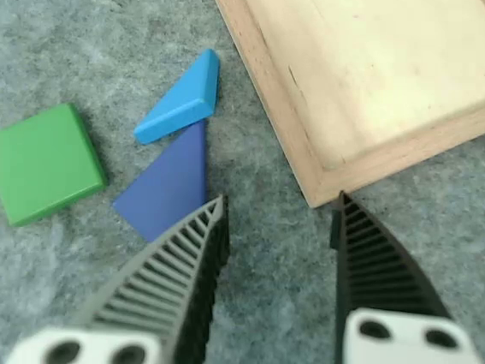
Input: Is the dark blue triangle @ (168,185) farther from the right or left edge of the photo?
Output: Right
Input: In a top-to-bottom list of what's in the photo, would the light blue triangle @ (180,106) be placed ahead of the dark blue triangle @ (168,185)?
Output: Yes
